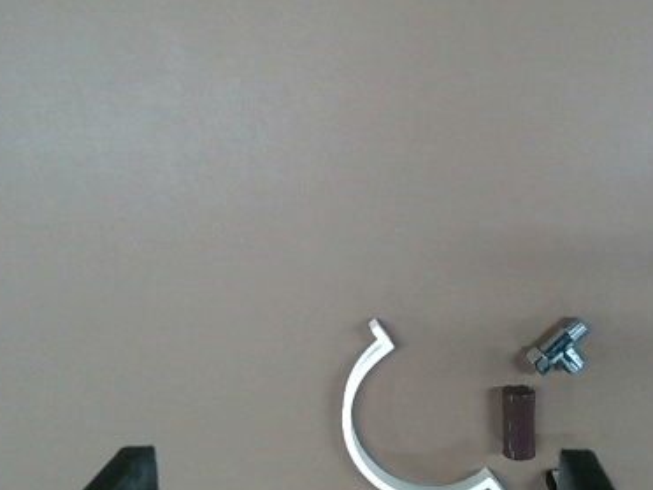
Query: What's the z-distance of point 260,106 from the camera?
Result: approx. 60.3 cm
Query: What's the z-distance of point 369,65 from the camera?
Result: approx. 59.3 cm
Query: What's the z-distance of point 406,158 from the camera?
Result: approx. 59.9 cm
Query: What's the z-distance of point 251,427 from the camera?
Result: approx. 63.2 cm
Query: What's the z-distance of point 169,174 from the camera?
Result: approx. 61.4 cm
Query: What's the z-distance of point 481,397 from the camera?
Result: approx. 61.7 cm
